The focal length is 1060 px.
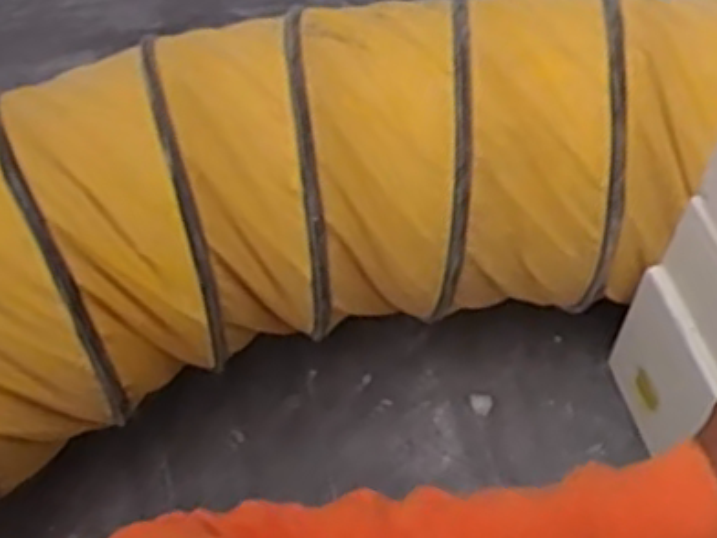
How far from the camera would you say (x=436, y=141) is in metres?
0.927

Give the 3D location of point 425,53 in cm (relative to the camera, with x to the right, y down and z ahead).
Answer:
(6.1, -19.7, 96.7)

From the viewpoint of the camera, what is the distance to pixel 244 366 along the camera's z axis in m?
1.059

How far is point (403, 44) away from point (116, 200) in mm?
303

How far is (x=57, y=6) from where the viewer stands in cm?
144.7

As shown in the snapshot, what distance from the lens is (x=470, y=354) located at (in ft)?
3.637

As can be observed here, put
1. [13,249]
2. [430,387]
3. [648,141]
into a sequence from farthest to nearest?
[430,387], [648,141], [13,249]

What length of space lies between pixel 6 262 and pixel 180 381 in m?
0.252

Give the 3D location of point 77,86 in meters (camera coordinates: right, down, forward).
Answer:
(-0.243, -0.158, 0.912)

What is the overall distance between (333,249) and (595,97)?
260 mm

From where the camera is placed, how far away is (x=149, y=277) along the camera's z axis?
0.870 m

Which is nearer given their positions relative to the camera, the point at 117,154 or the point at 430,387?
the point at 117,154

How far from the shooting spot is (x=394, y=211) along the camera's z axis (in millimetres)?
913

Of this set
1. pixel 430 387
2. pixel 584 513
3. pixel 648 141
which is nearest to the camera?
pixel 584 513

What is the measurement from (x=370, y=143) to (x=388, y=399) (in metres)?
0.290

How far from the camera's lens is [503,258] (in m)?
0.957

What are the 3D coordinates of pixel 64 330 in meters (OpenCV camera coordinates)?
(-0.235, 0.049, 0.849)

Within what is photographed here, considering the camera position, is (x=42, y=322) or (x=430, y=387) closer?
(x=42, y=322)

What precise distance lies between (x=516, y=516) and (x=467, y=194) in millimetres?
473

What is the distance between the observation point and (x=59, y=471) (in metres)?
0.989

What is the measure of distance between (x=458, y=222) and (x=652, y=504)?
1.587 ft

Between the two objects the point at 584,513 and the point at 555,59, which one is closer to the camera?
the point at 584,513

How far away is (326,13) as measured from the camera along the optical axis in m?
0.988
